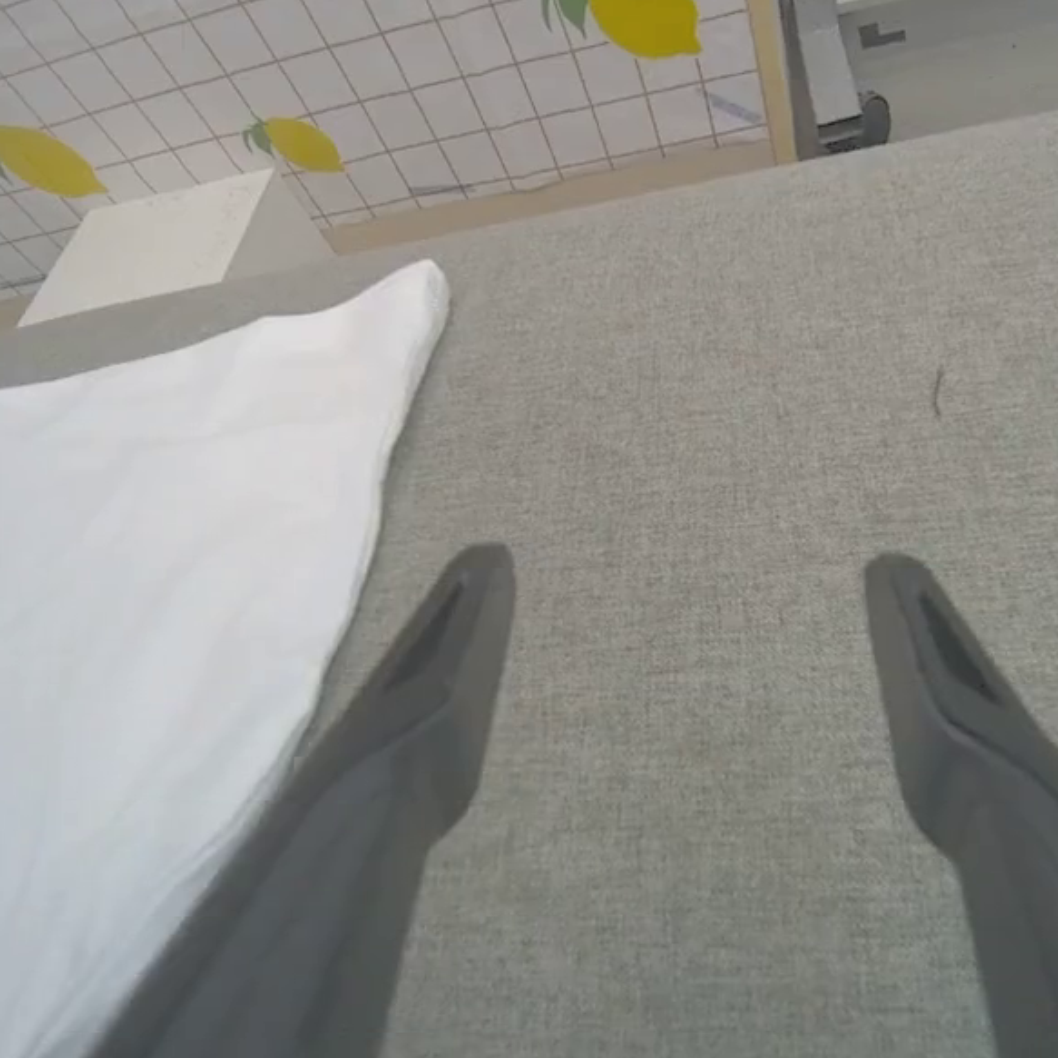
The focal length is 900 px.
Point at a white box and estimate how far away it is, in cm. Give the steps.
Pixel: (167, 244)
Edge pixels: (49, 272), (305, 211)
Apparent span = √((305 - 49)² + (272 - 211)²) = 263 px
Physical span ≈ 25.1 cm
Depth = focal length × physical span / apparent span = 900 × 25.1 / 263 = 85.9 cm
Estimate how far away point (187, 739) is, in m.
0.200
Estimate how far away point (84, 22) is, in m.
0.742
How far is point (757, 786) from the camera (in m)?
0.166
